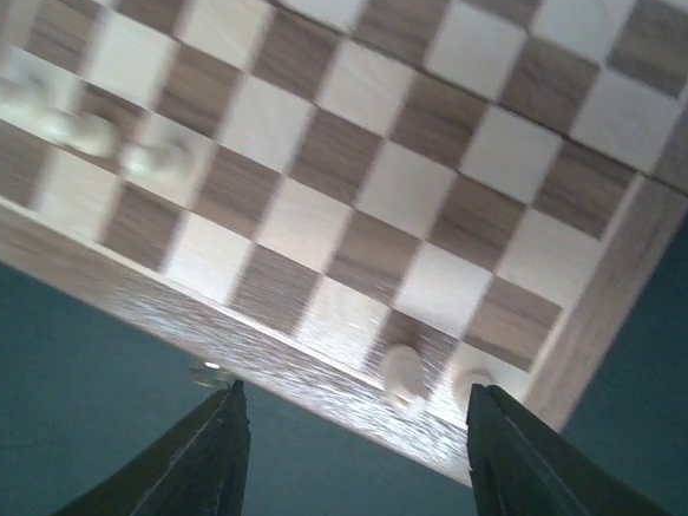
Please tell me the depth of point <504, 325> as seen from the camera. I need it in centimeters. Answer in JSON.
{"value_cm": 18.4}
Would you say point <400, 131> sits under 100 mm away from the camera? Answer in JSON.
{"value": false}
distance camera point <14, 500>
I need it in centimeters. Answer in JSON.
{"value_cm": 23.6}
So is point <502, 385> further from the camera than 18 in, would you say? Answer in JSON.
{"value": false}
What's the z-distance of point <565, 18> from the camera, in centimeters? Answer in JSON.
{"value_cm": 16.8}
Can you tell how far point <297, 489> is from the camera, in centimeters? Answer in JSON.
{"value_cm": 22.5}
